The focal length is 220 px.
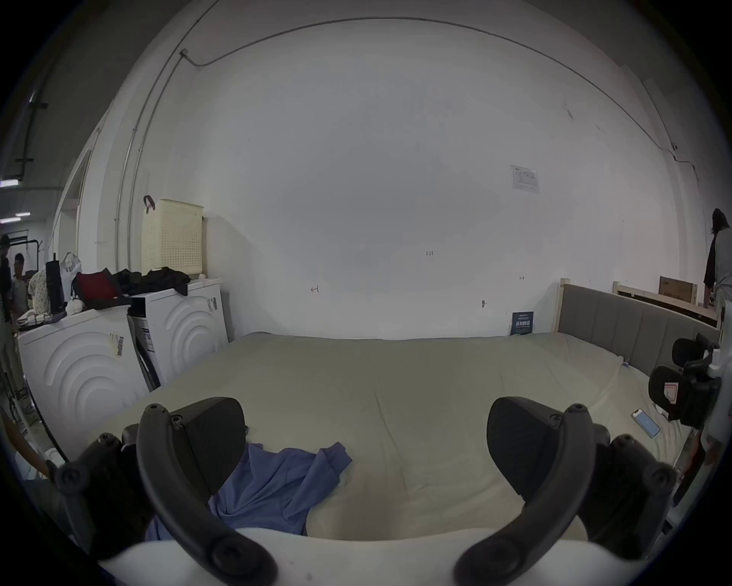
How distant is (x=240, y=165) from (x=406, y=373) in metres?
1.553

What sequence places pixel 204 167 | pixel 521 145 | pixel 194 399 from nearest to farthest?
pixel 194 399
pixel 521 145
pixel 204 167

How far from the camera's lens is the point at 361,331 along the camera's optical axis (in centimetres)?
122.4

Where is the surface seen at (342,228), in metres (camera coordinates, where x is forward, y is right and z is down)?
(1.142, -0.130, -0.355)

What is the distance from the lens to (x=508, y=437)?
6.1 cm

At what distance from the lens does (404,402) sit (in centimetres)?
59.9

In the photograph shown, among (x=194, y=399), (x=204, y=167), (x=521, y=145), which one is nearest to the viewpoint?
(x=194, y=399)

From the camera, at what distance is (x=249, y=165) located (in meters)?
1.112

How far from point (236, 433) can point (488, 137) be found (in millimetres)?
1579

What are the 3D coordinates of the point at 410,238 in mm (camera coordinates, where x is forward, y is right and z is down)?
(1121, 238, -296)

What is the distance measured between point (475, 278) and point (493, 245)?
0.224m

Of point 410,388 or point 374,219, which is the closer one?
point 410,388

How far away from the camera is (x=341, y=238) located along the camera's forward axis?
115.1cm

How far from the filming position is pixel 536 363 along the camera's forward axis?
708 millimetres

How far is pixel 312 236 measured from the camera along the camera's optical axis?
116.1cm

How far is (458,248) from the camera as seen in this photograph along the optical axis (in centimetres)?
110.8

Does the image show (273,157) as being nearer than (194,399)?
No

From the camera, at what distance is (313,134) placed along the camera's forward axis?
1.054 m

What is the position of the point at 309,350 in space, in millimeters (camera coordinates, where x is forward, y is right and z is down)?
(987, -273, 267)

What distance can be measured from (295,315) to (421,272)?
0.766m

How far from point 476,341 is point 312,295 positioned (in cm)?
93.2

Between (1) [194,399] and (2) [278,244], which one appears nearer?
(1) [194,399]

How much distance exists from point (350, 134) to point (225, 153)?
0.909 metres
